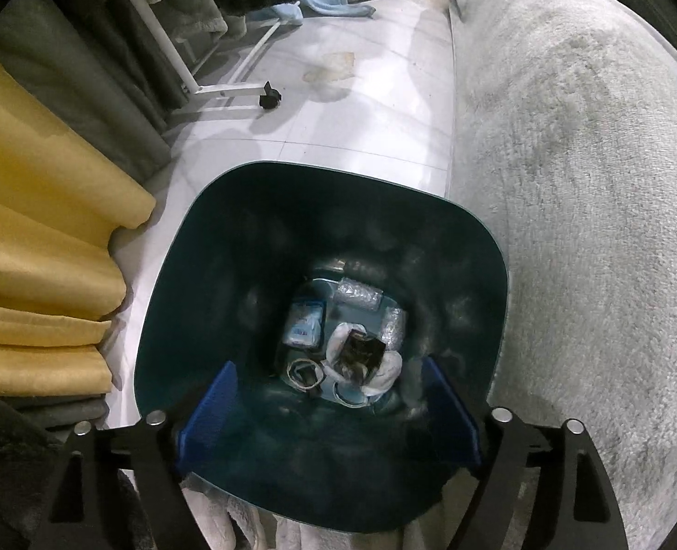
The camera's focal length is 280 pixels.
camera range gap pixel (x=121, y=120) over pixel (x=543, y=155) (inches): 9.3
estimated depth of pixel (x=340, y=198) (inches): 7.9
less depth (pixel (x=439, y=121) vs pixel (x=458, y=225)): pixel (x=458, y=225)
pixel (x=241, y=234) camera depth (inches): 9.1
